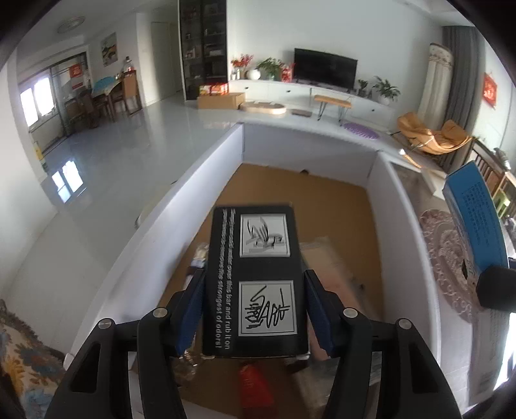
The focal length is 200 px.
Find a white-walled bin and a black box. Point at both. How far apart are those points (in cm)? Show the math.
White-walled bin: at (206, 161), depth ≈ 29.2 cm
Black box: at (256, 284), depth ≈ 10.0 cm
Difference across the image ≈ 14.6 cm
Depth difference = 29.2 - 10.0 = 19.2 cm
Total distance = sqrt(difference across the image^2 + depth difference^2) = sqrt(14.6^2 + 19.2^2) = 24.1 cm
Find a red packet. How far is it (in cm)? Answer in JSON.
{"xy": [255, 384], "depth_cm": 15.5}
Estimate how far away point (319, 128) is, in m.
2.00
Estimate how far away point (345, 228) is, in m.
0.32
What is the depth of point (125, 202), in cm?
130.3
